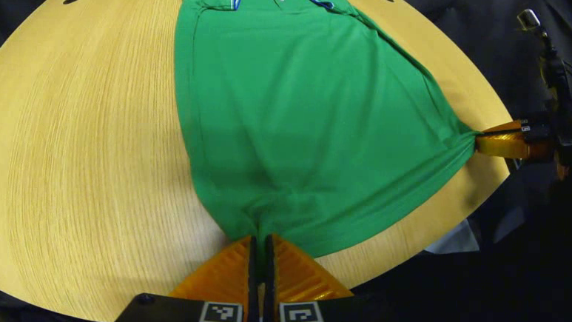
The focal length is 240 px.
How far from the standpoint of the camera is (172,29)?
21.8 centimetres

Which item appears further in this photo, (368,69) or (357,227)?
(368,69)

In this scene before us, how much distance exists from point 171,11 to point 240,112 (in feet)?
0.75

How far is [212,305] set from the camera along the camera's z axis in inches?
2.71

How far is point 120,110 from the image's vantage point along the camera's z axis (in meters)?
0.16

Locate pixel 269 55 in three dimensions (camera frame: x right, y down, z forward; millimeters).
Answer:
(-16, -128, 229)

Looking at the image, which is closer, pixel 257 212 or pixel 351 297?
pixel 351 297

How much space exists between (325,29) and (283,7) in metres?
0.08

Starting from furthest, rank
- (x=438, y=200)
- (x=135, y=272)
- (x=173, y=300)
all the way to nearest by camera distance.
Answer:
1. (x=438, y=200)
2. (x=135, y=272)
3. (x=173, y=300)

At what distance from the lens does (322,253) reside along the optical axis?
160mm

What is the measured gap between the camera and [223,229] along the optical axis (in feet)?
0.49

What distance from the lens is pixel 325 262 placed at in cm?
16.0

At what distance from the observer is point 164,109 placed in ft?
0.57

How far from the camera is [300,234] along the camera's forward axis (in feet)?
0.53

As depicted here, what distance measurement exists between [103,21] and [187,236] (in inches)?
13.68

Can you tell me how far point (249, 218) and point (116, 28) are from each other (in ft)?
1.02

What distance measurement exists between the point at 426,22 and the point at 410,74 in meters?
0.42

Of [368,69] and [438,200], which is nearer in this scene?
[438,200]

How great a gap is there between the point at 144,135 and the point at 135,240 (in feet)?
0.30

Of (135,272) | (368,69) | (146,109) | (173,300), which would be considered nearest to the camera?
(173,300)

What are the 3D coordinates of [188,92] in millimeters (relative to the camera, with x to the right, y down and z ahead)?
(-85, -67, 185)

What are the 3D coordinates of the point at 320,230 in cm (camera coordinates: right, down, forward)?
(2.6, 5.8, 16.5)

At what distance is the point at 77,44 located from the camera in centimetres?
17.4
